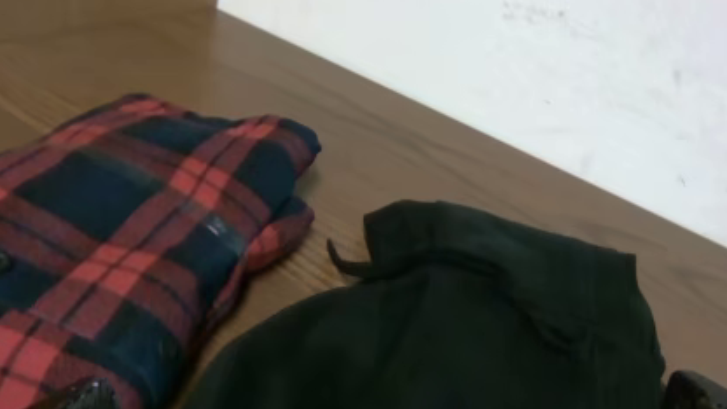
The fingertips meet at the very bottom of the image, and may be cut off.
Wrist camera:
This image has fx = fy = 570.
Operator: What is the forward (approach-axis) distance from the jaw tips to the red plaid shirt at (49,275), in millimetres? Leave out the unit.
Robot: 129
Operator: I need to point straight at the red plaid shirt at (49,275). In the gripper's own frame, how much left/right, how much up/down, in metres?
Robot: left 0.138 / down 0.059
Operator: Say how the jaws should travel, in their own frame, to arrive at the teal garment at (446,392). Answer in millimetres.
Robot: right 31 / down 113 / forward 118
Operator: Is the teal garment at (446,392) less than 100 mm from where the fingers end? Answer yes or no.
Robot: no
